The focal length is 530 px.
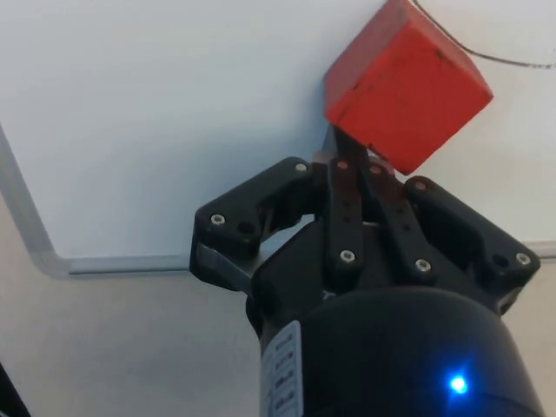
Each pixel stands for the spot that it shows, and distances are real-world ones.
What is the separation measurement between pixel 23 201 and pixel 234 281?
222mm

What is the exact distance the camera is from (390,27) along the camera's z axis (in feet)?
0.65

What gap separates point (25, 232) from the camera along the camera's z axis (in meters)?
0.34

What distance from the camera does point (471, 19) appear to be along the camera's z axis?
247 millimetres

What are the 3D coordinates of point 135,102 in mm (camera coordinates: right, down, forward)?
(-76, -61, 282)

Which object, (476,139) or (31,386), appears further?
(31,386)

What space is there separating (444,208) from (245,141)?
14.2 centimetres

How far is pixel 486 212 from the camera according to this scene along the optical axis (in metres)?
0.31

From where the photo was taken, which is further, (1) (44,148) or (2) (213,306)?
(2) (213,306)

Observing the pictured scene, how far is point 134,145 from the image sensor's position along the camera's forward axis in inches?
11.69

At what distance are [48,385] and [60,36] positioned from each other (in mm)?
293

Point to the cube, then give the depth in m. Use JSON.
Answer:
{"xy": [404, 85], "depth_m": 0.189}

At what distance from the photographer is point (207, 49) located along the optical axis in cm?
26.3

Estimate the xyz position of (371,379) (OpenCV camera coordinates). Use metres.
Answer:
(0.017, 0.030, 0.099)

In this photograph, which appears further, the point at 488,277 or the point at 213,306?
the point at 213,306

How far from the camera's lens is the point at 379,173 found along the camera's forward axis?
0.611ft

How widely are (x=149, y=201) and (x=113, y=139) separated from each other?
0.04 meters

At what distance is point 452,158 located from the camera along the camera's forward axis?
0.951 feet
